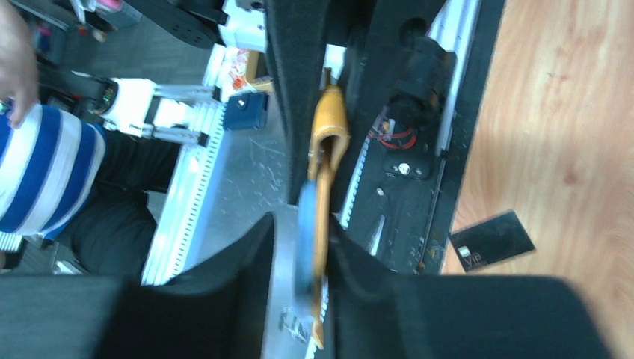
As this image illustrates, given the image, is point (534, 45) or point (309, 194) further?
point (534, 45)

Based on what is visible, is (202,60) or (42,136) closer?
(42,136)

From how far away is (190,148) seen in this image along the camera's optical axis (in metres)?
0.76

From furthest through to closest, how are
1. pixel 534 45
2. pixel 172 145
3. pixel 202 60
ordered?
pixel 202 60 → pixel 172 145 → pixel 534 45

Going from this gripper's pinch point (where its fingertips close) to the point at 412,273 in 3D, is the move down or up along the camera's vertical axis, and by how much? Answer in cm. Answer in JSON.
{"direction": "down", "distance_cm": 11.3}

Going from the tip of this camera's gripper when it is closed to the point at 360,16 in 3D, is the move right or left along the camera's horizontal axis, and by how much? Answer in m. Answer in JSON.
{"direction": "right", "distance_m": 0.021}

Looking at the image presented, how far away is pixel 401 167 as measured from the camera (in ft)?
1.57

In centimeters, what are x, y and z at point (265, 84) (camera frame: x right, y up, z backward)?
(-9.6, 18.2, -63.0)

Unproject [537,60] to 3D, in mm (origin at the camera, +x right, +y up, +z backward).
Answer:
(298, 157, -425)

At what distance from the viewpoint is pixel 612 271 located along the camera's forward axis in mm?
341

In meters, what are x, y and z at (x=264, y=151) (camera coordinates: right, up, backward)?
(-0.098, 0.051, -0.634)

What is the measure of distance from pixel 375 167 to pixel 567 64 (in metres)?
0.28

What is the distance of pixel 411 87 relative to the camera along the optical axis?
1.163 feet

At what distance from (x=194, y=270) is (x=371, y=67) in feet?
0.26

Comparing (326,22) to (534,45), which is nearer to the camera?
(326,22)

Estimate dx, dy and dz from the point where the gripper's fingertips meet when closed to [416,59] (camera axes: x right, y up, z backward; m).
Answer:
(0.119, 0.151, -0.207)

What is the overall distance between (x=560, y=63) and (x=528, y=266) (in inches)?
10.30

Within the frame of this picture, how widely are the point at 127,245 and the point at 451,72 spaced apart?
843mm

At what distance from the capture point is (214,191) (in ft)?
2.24

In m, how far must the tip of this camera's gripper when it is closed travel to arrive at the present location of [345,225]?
0.37

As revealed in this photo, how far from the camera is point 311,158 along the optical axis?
11.5 centimetres

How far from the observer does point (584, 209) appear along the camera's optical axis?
14.33 inches

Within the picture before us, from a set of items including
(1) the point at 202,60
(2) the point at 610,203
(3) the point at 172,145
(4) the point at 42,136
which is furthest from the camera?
(1) the point at 202,60

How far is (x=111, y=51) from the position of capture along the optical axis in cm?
307.8

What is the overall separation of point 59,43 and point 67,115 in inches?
153.51

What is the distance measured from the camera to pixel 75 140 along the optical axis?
0.90 m

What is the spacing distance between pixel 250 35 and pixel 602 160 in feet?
1.40
